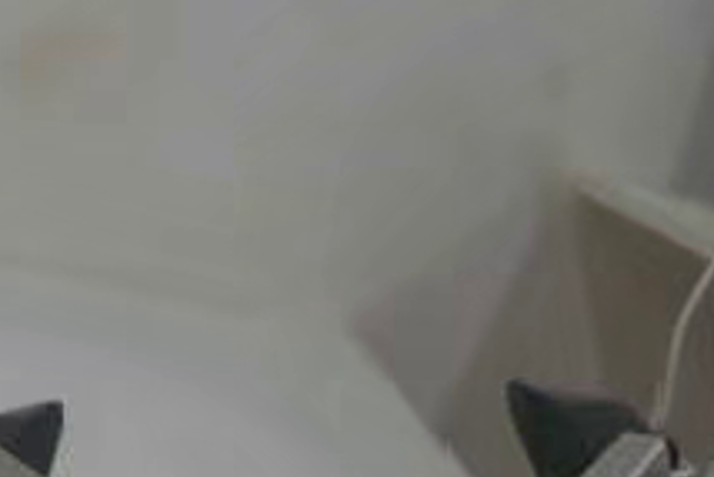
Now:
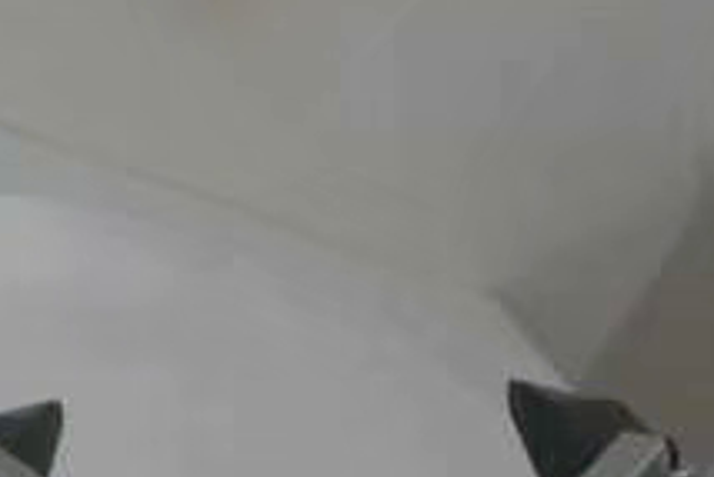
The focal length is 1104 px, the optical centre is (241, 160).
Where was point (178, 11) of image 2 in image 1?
[2, 91]
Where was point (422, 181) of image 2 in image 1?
[268, 227]
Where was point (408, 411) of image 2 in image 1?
[243, 473]
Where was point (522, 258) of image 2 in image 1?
[376, 289]
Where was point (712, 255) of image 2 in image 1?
[559, 261]
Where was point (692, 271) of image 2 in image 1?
[542, 280]
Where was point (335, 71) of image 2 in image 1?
[167, 131]
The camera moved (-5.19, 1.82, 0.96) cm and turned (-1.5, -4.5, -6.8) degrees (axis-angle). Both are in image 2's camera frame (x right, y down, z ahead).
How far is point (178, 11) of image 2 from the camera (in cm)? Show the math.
Match in image 1: (2, 91)
Lens distortion: small
Corrected for the turn = (2, 91) rotated by (1.5, 4.5, 6.8) degrees = (102, 41)
Disparity in x = 102 - 178 = -76 px
Pixels from centre = 102 - 241 = -139 px
Depth = (focal length · move right - pixels from centre · move ahead) / disparity = (1104 · (-5.19) - (-139) · 0.96) / (-76) = (-5729.76 - (-133.44)) / (-76) = -5596.32 / (-76) = 73.6 cm
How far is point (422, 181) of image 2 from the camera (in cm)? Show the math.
Match in image 1: (268, 227)
Lens distortion: small
Corrected for the turn = (268, 227) rotated by (1.5, 4.5, 6.8) degrees = (348, 206)
Disparity in x = 348 - 422 = -74 px
Pixels from centre = 348 - 241 = 107 px
Depth = (focal length · move right - pixels from centre · move ahead) / disparity = (1104 · (-5.19) - 107 · 0.96) / (-74) = (-5729.76 - 102.72) / (-74) = -5832.48 / (-74) = 78.8 cm
